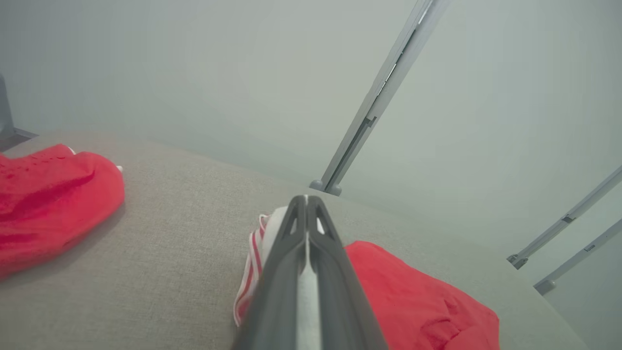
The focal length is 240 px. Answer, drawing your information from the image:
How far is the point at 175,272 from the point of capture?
23.1 cm

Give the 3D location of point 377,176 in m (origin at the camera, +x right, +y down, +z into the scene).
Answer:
(0.235, -0.034, 0.840)

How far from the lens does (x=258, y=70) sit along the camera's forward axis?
0.629 m

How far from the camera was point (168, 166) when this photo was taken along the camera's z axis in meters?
0.361

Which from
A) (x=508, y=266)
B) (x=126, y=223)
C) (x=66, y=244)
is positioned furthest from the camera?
(x=508, y=266)

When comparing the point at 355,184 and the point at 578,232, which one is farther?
the point at 578,232

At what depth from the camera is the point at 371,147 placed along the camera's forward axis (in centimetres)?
77.9

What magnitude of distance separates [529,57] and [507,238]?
759 mm

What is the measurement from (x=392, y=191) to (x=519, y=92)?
1.586ft

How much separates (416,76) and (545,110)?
462 mm

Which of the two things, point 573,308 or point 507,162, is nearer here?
point 507,162

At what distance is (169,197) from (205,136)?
1.514 ft

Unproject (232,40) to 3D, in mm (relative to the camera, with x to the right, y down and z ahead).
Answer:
(-197, -365, 586)

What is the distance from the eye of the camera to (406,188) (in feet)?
2.858

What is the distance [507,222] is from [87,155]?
131.0cm

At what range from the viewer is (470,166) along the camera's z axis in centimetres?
82.8

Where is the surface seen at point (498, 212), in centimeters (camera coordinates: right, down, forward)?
(76.2, 10.7, 94.7)

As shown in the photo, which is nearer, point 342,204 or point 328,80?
point 342,204

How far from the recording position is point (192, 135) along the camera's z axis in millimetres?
714

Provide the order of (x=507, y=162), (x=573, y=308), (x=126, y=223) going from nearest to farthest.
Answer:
(x=126, y=223) < (x=507, y=162) < (x=573, y=308)

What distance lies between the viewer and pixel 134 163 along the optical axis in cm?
33.7

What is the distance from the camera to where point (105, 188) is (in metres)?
0.244

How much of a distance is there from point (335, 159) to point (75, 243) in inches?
26.39
